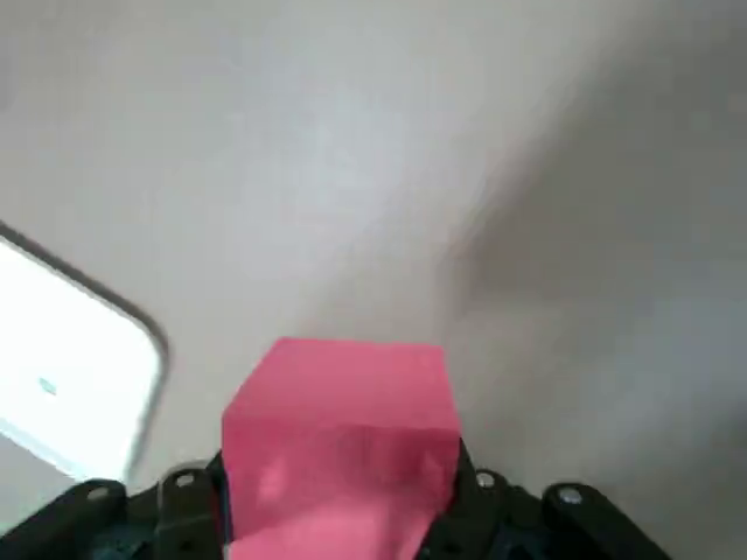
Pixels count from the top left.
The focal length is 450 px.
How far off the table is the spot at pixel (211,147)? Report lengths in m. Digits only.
0.000
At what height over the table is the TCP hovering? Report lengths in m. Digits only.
0.135
